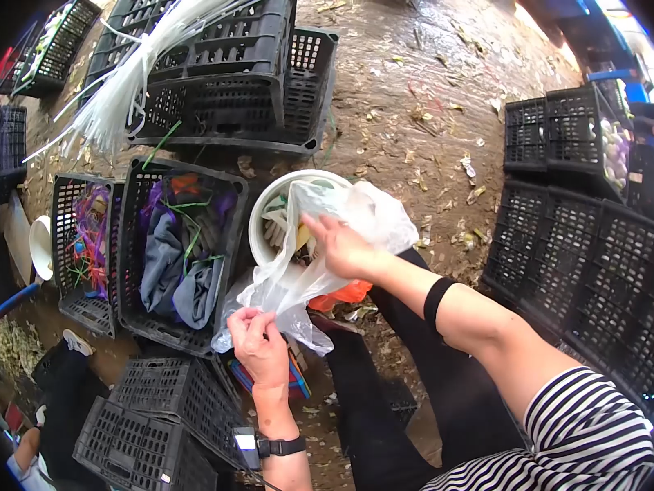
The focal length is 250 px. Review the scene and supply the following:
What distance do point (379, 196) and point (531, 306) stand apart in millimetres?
706

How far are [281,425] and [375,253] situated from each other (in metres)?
0.290

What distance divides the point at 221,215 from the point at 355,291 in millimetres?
360

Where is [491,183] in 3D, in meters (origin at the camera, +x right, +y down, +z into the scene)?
(0.604, -0.237, 0.765)

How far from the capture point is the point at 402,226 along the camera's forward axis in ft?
1.296

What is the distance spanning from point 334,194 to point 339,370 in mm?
517

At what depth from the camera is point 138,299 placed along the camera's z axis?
557 mm

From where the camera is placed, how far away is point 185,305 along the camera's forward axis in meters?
0.477

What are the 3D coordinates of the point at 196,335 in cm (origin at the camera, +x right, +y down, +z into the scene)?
(-35.3, 23.8, 58.1)

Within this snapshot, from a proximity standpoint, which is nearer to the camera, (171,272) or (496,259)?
(171,272)

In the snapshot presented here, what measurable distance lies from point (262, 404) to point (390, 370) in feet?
3.208

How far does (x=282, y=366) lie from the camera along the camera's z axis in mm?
330

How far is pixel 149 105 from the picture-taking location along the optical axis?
35.2cm

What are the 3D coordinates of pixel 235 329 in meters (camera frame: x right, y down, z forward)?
(-0.132, 0.120, 0.333)

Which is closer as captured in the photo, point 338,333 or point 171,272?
point 171,272

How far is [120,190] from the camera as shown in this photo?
433 mm

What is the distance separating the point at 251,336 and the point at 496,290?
912 mm

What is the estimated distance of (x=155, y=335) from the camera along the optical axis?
50.6 centimetres

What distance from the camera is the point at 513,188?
0.727 metres

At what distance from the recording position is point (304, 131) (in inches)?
26.28
